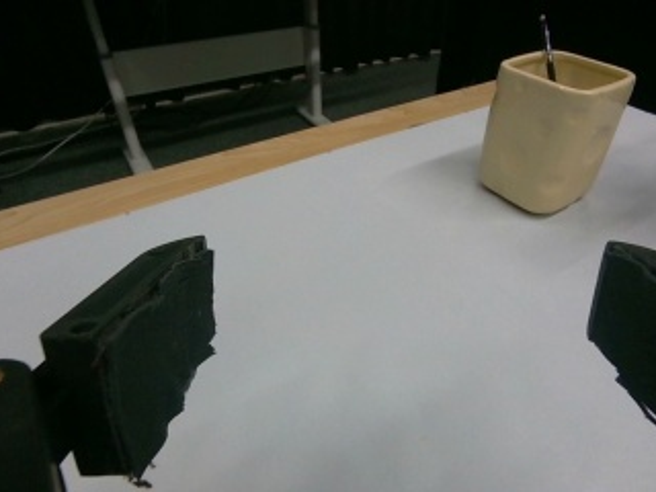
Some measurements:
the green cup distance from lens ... can't see any green cup
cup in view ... Y
